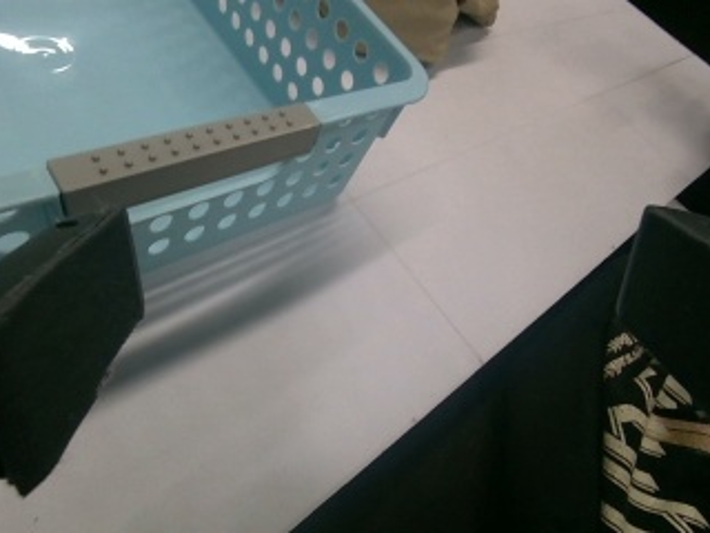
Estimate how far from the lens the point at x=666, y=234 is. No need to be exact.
approximately 8 cm
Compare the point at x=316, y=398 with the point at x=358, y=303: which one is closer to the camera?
the point at x=316, y=398
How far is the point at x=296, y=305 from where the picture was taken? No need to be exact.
approximately 21 cm
